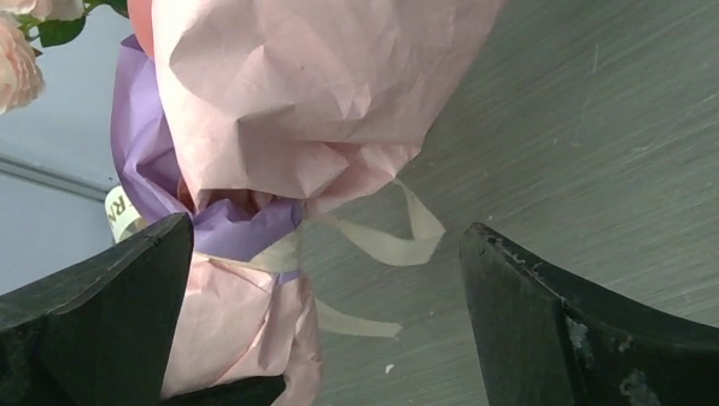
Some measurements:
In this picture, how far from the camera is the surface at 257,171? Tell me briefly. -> From where the picture was taken, the surface at 257,171 is about 196mm away.
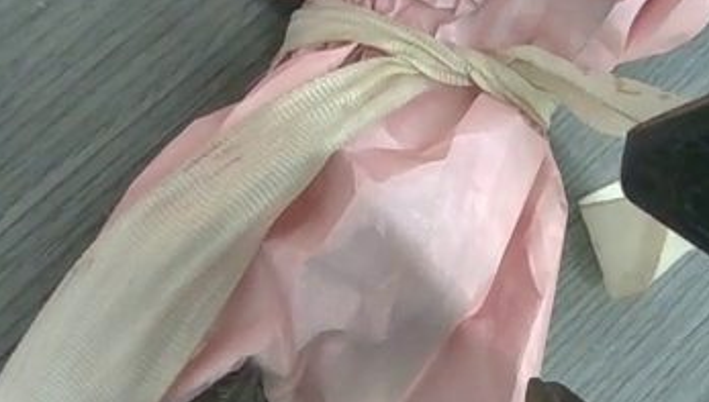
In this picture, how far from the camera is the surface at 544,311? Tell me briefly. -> From where the picture was taken, the surface at 544,311 is about 164mm away.
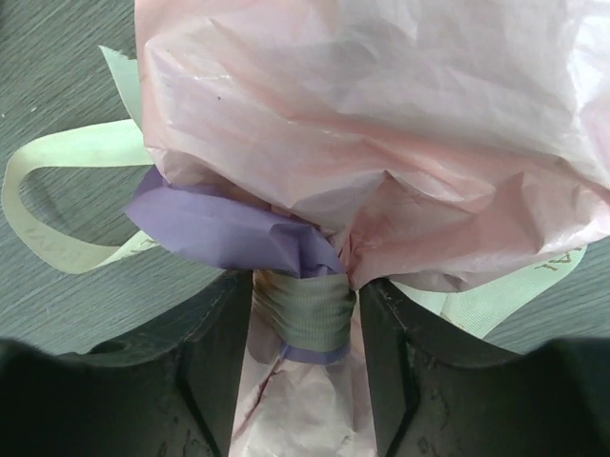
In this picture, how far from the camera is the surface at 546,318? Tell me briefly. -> From where the picture was taken, the surface at 546,318 is about 195mm away.
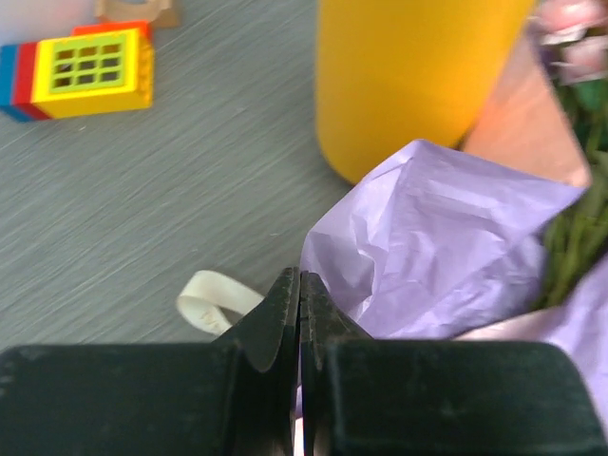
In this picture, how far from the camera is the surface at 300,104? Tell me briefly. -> From where the picture was taken, the surface at 300,104 is about 377mm away.
